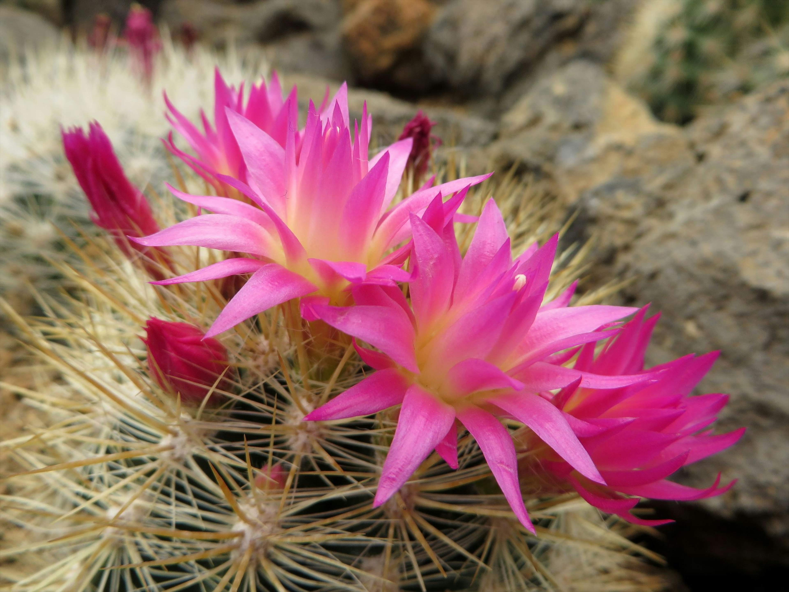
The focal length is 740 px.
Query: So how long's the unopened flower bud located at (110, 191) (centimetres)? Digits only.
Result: 2.6
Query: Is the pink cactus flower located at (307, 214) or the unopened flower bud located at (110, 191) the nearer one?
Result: pink cactus flower
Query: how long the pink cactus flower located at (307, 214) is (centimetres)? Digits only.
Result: 4.1
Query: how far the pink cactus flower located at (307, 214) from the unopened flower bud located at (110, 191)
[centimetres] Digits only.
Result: 3.9
